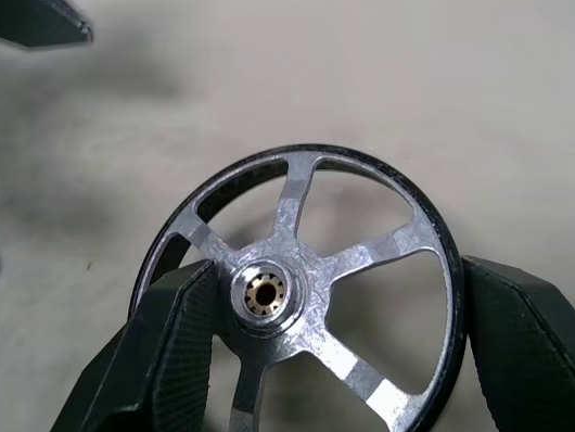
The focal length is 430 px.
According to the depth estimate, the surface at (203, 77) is 17.3 centimeters from the camera.
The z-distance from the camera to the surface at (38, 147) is 16.7 centimeters.
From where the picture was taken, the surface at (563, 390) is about 6.0 centimeters away.
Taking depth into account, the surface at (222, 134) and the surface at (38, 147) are 7.5 centimeters apart.
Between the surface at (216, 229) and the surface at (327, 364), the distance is 6.4 centimeters.
